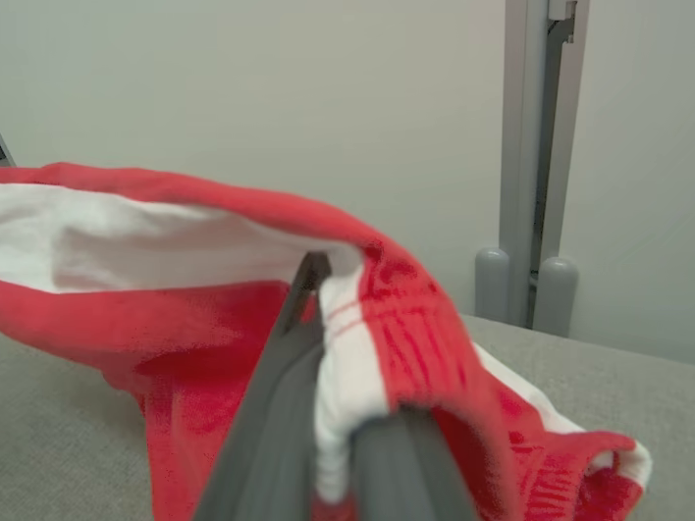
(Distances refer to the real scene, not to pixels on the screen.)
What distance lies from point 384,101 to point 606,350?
33.7 cm

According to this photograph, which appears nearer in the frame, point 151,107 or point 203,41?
point 203,41

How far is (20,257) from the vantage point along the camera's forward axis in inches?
6.10

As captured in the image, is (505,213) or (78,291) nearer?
(78,291)

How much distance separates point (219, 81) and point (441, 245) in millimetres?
348

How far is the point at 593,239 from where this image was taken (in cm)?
48.4

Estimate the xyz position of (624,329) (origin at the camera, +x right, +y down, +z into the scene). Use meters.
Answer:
(0.300, 0.074, 0.523)

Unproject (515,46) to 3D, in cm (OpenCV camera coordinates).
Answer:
(15.0, -19.2, 41.8)

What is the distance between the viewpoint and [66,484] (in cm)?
22.1

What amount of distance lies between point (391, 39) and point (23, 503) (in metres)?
0.456

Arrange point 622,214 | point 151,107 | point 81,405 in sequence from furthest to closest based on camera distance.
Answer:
point 151,107, point 622,214, point 81,405

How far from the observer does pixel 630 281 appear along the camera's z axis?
0.489 metres

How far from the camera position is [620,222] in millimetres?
461

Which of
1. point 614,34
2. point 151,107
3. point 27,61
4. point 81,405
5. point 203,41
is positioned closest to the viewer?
point 81,405

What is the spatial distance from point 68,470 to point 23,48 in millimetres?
793

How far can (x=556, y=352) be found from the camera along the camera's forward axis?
27.6 centimetres

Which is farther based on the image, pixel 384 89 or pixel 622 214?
pixel 384 89

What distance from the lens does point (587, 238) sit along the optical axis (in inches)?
19.14

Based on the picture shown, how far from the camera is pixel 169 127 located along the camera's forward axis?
0.685 metres

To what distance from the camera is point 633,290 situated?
0.494 m

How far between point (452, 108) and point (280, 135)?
226 mm

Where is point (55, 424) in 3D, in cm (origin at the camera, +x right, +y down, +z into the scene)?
(-15.5, 8.7, 25.2)

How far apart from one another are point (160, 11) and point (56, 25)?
0.228 m
